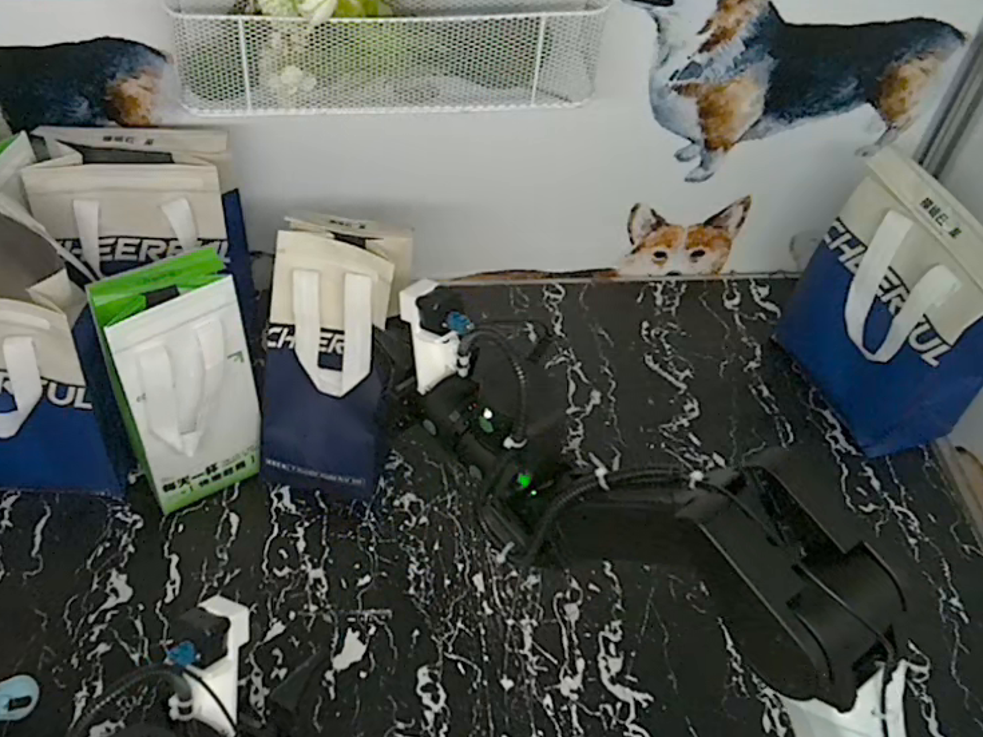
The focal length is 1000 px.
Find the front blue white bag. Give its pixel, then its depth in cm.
(115, 203), 99.1 cm
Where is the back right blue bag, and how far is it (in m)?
(908, 309), 0.976 m
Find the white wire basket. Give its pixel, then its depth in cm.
(474, 24), 86.0 cm
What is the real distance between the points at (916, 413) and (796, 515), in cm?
57.0
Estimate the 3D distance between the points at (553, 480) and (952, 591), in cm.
46.2
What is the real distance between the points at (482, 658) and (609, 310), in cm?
49.4
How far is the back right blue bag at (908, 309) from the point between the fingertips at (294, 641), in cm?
67.3
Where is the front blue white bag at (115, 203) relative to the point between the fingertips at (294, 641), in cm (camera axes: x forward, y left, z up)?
19.5, 19.1, 38.2
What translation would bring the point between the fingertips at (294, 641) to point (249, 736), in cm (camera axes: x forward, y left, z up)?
-9.6, 2.5, -4.1
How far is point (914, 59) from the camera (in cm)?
105.8
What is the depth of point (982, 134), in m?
1.071
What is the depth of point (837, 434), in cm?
109.8
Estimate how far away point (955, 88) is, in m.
1.062
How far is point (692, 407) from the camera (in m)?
1.121
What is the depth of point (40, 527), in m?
1.028
